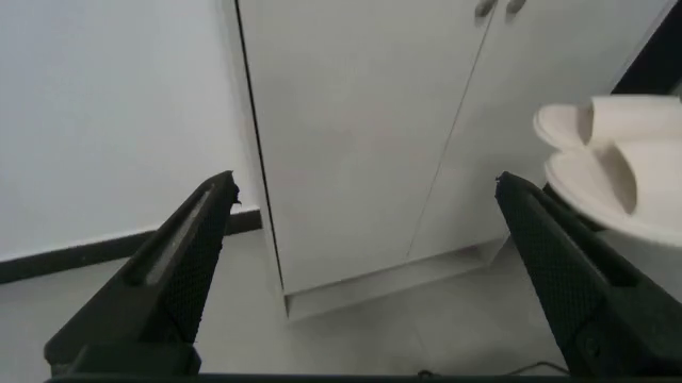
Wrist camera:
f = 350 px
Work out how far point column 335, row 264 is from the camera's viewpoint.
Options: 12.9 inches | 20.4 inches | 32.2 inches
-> 20.4 inches
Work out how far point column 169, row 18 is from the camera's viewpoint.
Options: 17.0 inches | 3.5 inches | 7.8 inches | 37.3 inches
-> 17.0 inches
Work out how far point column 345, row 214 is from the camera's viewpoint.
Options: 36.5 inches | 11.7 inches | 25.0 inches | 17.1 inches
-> 17.1 inches
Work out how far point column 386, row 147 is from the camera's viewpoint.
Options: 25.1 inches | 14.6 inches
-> 14.6 inches
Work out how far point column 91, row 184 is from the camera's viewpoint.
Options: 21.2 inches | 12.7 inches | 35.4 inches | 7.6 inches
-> 21.2 inches
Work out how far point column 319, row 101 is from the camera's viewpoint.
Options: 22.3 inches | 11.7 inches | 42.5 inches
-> 11.7 inches
